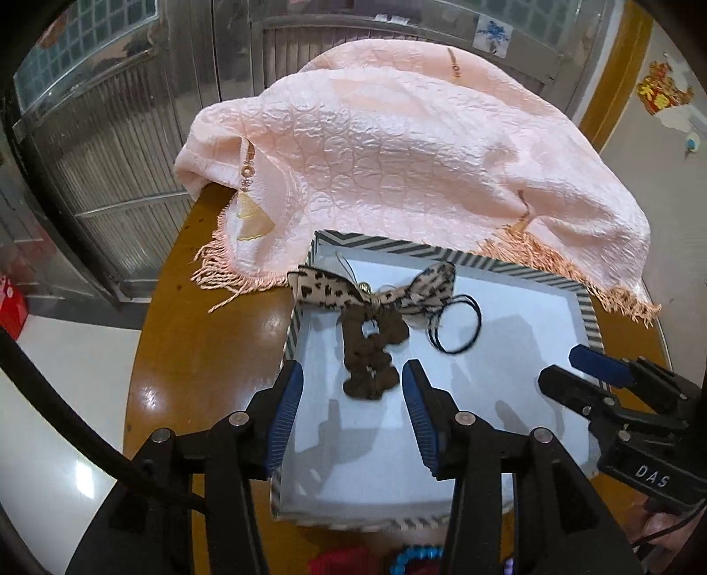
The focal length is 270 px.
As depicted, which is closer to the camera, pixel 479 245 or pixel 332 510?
pixel 332 510

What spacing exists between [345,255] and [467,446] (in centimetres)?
20.9

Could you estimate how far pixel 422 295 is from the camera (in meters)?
0.217

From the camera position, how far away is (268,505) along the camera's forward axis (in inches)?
6.01

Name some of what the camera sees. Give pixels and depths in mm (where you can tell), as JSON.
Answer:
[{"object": "brown scrunchie", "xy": [370, 354], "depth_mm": 192}, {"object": "thin black hair tie", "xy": [457, 325]}, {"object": "small bell", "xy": [364, 287]}, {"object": "pink fringed cloth", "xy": [397, 145], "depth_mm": 229}]

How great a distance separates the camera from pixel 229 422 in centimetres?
7.3

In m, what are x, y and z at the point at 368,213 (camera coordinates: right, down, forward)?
(0.016, -0.095, 0.299)

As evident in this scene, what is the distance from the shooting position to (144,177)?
533mm

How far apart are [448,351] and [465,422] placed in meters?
0.158

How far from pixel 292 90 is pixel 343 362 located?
1.020ft

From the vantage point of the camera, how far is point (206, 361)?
20.4 cm

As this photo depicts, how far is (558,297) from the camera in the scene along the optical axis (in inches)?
10.87

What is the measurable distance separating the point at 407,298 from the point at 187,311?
20.3 cm

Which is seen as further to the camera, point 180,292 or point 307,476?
point 180,292

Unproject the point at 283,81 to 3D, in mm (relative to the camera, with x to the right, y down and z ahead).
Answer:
(-100, -304, 283)

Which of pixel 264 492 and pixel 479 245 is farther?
pixel 479 245

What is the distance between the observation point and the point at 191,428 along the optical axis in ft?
0.569

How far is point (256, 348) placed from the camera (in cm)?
21.6
